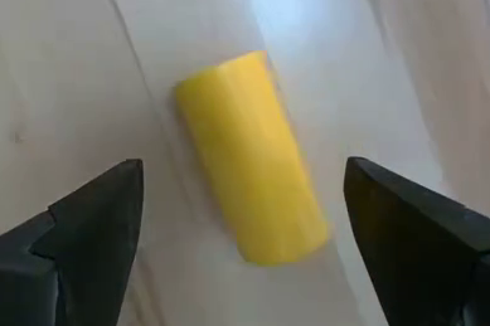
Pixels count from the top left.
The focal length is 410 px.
Q: What move do the gripper fingers need, in their own frame, to reach the yellow block at pixel (252, 159) in centimetres?
A: Right 0 cm, up 0 cm and forward 1 cm.
